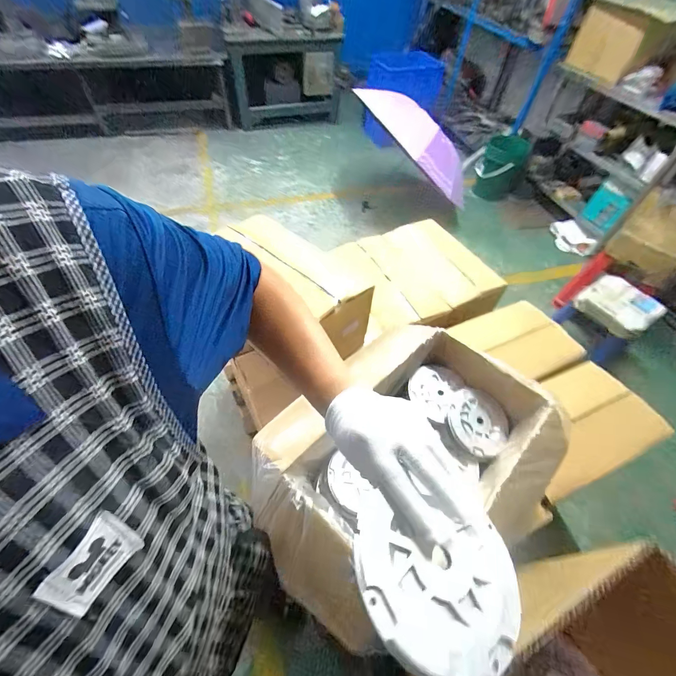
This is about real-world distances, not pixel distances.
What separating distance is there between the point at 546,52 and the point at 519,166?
0.58 meters

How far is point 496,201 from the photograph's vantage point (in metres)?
2.39

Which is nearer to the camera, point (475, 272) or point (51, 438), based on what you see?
point (51, 438)

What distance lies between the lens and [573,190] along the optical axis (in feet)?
7.15

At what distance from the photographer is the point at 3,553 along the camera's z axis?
5.71 inches

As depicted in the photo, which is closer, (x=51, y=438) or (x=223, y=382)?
(x=51, y=438)

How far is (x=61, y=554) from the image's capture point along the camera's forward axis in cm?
16.5

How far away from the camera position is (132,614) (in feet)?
0.69

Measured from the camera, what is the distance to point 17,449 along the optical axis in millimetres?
149

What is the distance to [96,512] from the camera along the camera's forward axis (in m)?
0.18

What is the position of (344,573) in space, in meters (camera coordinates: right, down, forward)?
(0.009, 0.325, 0.447)

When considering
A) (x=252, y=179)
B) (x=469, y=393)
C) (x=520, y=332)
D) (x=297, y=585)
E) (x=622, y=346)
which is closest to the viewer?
(x=297, y=585)

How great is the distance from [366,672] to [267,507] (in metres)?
0.84

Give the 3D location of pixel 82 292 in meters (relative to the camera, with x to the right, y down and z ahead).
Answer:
(-0.137, -0.024, 0.172)

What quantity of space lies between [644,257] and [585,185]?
1.01m

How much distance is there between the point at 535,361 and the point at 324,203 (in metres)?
1.85

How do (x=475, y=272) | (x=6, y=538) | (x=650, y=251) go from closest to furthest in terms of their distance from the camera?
1. (x=6, y=538)
2. (x=475, y=272)
3. (x=650, y=251)

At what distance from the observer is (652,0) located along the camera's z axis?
59.92 inches

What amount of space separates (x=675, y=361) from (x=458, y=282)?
51.86 inches

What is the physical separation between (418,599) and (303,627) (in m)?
1.14

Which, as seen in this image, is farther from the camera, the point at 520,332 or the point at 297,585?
the point at 520,332

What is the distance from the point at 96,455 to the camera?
18.1cm

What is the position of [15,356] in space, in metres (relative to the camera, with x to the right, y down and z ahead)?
(-0.153, 0.009, 0.151)
